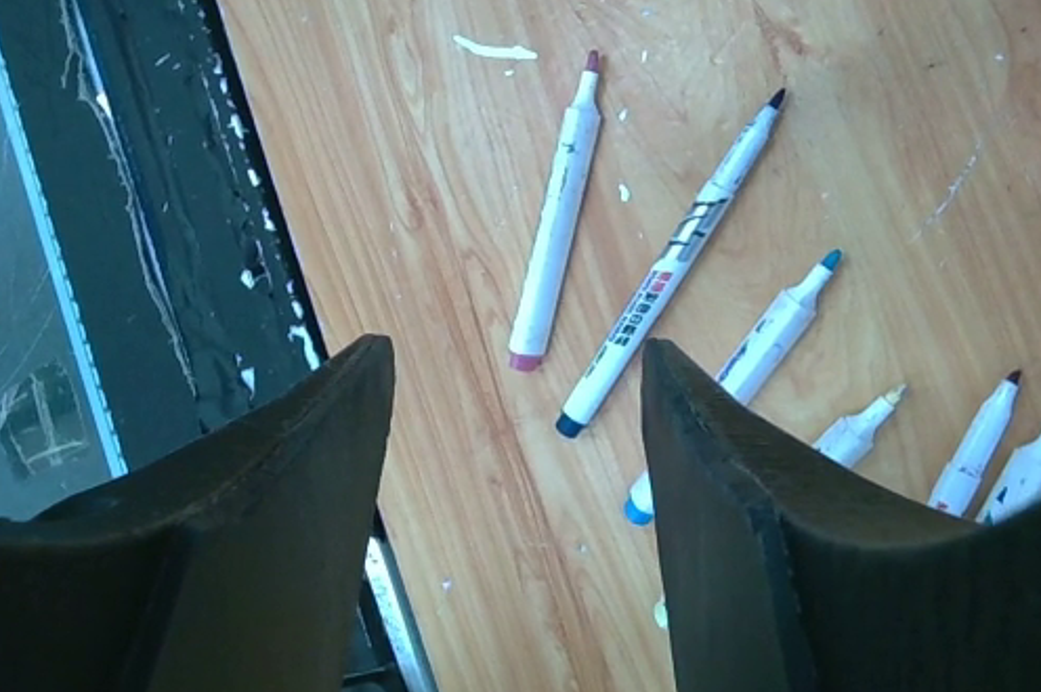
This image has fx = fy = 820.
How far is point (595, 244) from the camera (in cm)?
28.4
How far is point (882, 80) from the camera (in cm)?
24.8
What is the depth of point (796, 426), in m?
0.262
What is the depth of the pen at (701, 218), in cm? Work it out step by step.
True size ≈ 13.5 cm
Edge pixels: (563, 435), (784, 90)
Apparent size = √((784 − 563)² + (435 − 90)²) = 410 px
Distance = focal length × true size / apparent size = 820 × 13.5 / 410 = 27.0 cm
